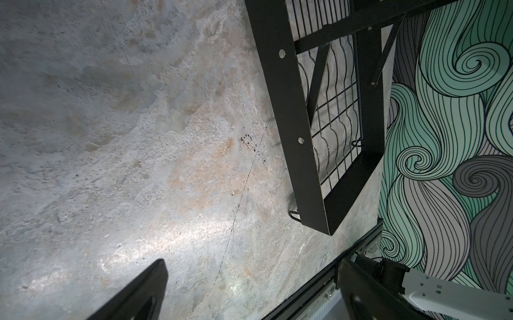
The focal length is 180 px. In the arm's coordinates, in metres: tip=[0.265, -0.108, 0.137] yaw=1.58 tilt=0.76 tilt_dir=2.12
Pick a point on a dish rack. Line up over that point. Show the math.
Dish rack: at (290, 111)
Where the gripper would land: (178, 203)
Error right in the picture ≈ 0.121 m
Error up in the picture ≈ 0.096 m
Picture right, in the arm's axes = (cos(yaw), sin(yaw)) = (cos(1.58), sin(1.58)) = (-0.009, 1.000)
Picture up, in the arm's axes = (-sin(yaw), cos(yaw)) = (-1.000, -0.009)
Move = error right × picture right + error up × picture up = 0.121 × (-0.009, 1.000) + 0.096 × (-1.000, -0.009) = (-0.097, 0.120) m
New position = tip + move = (0.265, -0.108) + (-0.097, 0.120) = (0.168, 0.012) m
Length of the move = √((-0.097)² + 0.120²) = 0.154 m
Lined up before moving (within 0.02 m)? 0.154 ≥ 0.02, so no
